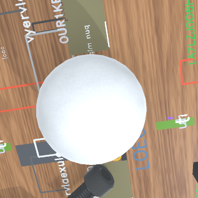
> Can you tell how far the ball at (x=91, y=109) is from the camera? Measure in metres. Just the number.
0.129
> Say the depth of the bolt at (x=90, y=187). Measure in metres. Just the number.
0.203
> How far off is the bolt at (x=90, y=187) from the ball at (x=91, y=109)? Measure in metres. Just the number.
0.102
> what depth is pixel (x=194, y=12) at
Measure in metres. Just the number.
0.179
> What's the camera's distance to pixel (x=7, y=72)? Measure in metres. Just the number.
0.199
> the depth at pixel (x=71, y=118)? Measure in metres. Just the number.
0.130
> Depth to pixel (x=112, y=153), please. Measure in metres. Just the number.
0.143
